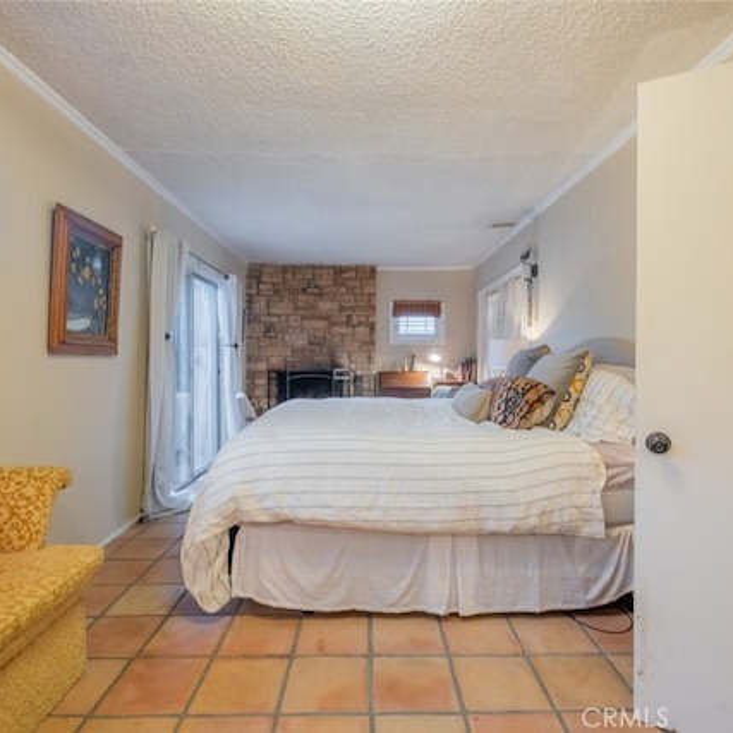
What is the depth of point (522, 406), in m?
2.258
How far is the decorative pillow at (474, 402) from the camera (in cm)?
267.4
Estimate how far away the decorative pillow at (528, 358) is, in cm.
305.3
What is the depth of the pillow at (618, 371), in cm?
227.5
